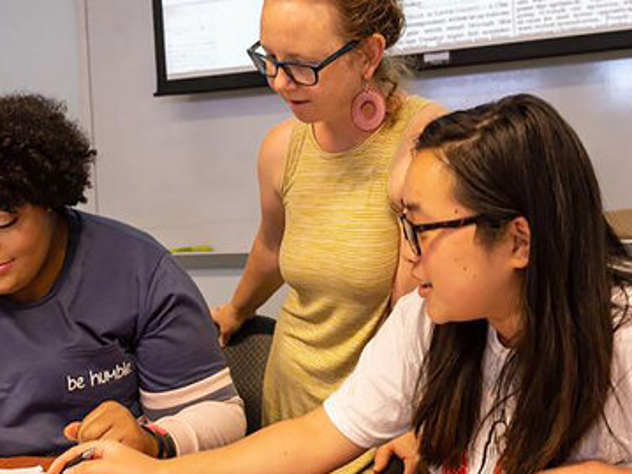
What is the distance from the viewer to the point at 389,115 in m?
1.38

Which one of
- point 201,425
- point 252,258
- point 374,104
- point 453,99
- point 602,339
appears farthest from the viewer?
point 453,99

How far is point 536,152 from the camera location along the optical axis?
2.84 feet

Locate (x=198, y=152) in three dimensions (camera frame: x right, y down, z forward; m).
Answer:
(-0.36, -0.26, 2.52)

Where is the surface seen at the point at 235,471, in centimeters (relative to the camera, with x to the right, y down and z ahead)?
(-9, 26, 94)

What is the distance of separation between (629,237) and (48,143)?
4.71 ft

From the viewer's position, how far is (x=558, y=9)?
2.06 meters

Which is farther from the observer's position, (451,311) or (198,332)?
(198,332)

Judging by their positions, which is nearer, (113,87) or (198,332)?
(198,332)

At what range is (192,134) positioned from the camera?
2.52m

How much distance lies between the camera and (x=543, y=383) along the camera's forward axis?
2.91 ft

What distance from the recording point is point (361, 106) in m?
1.34

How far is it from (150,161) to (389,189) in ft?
4.69

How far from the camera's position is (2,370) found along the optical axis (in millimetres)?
1150

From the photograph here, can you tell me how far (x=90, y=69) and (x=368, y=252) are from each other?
161 centimetres

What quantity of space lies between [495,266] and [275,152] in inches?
27.6

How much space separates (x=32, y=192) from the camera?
115 centimetres

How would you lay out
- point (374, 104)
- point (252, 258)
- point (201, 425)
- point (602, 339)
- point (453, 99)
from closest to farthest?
point (602, 339) → point (201, 425) → point (374, 104) → point (252, 258) → point (453, 99)

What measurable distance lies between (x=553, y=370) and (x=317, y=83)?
1.94ft

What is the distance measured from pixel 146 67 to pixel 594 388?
2005 millimetres

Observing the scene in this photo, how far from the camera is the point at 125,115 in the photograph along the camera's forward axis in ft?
8.51

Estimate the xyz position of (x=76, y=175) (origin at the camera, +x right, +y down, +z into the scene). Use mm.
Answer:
(-357, -92, 1239)

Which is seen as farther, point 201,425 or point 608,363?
point 201,425
